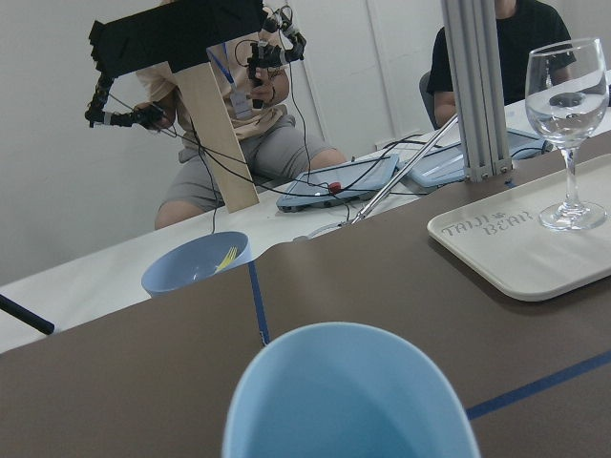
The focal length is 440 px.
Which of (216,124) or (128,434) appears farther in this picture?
(216,124)

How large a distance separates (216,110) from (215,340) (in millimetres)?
799

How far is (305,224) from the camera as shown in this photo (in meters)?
1.03

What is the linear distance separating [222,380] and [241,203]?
2.769ft

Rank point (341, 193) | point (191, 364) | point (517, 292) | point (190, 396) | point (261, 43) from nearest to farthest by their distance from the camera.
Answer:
1. point (517, 292)
2. point (190, 396)
3. point (191, 364)
4. point (341, 193)
5. point (261, 43)

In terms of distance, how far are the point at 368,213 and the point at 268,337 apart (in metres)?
0.53

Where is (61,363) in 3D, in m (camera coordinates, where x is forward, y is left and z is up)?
(0.583, 0.322, -0.173)

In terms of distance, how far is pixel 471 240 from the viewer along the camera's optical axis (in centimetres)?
54.5

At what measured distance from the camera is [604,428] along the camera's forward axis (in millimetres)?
291

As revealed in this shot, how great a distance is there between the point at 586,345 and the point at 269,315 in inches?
12.77

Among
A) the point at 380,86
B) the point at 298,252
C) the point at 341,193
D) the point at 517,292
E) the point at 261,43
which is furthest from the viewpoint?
the point at 380,86

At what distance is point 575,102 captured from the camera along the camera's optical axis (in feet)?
1.45

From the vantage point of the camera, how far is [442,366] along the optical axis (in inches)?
15.03

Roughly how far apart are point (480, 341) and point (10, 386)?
573 mm

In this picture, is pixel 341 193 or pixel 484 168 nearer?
pixel 484 168

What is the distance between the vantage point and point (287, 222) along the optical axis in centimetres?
107.0

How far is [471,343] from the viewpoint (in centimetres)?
39.7

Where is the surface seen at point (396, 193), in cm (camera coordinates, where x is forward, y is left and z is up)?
(102.9, -21.0, 8.9)

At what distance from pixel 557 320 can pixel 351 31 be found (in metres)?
2.34

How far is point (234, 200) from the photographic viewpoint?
1.25 meters

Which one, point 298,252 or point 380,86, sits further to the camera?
point 380,86

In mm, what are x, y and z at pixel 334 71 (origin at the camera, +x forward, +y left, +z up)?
(2465, -159, 892)

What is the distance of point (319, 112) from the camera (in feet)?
8.26
